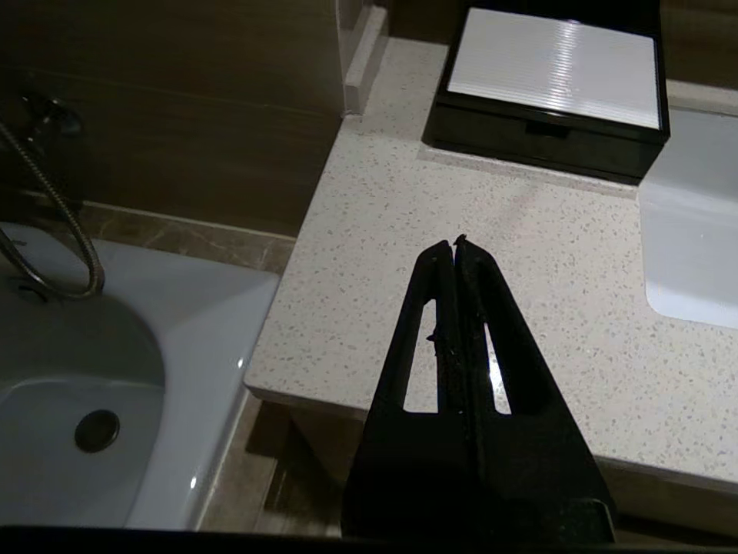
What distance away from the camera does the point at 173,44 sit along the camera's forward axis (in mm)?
523

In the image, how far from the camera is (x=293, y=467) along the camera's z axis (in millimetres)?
637

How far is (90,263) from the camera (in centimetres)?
67.6

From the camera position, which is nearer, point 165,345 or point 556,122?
point 556,122

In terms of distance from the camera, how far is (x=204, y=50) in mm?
519

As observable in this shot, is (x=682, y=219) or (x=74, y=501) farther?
(x=74, y=501)

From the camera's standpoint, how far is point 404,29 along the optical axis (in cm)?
63.1

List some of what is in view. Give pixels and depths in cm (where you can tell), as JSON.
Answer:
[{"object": "speckled counter", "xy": [496, 254]}, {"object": "low black box", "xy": [550, 115], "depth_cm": 44.8}, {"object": "bathtub", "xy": [35, 370], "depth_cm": 102.5}]

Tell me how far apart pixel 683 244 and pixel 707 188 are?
3.53 inches

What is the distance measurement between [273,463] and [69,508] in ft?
1.886

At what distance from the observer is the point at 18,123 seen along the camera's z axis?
0.675m

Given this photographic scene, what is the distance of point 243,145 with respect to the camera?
0.623 m

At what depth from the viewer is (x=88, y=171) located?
2.469 ft

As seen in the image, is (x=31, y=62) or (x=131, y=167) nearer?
(x=31, y=62)

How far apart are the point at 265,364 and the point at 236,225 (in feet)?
1.360

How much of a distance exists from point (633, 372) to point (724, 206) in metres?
0.406

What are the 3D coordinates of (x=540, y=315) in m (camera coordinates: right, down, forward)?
(0.146, 0.033, 0.417)

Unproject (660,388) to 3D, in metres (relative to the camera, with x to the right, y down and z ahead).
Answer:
(0.232, 0.089, 0.377)
